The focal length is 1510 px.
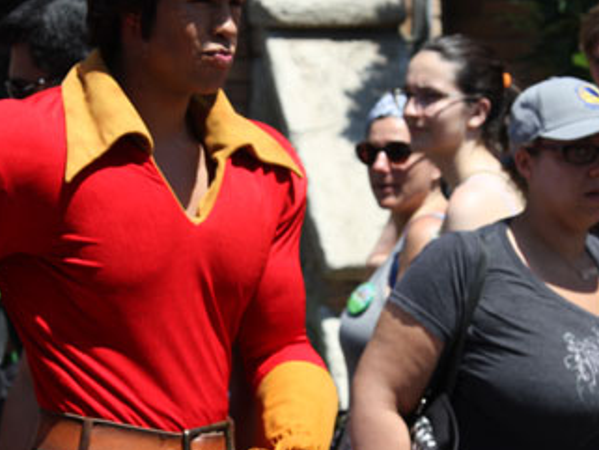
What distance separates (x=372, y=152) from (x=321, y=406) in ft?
6.48

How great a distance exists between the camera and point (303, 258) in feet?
25.7

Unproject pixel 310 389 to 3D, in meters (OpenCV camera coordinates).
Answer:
(0.02, 0.29, 2.63)

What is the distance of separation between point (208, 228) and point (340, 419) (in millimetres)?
1803

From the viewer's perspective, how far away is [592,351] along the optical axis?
9.71 feet

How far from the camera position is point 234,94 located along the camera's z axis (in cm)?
798

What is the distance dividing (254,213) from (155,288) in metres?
0.24

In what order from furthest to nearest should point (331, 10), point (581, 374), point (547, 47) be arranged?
point (331, 10) → point (547, 47) → point (581, 374)

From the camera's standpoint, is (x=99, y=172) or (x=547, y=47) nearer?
(x=99, y=172)

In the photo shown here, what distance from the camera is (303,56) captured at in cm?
770

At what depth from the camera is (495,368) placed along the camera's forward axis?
2.95 metres

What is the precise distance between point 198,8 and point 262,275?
1.57 feet

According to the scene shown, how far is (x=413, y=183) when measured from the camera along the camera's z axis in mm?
4466

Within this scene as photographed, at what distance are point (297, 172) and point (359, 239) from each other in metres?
4.67

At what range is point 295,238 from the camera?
2.72 m

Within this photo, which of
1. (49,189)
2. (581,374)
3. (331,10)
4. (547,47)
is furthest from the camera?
(331,10)

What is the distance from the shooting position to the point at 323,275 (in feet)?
24.4

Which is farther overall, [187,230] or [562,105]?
[562,105]

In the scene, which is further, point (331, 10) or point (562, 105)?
point (331, 10)

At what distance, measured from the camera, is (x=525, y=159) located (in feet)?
10.5

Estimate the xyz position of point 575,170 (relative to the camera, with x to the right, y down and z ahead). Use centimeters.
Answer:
(56, -11, 310)

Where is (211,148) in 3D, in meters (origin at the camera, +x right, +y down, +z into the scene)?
(-0.15, -0.13, 2.64)

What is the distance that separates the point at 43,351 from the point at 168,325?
21 centimetres
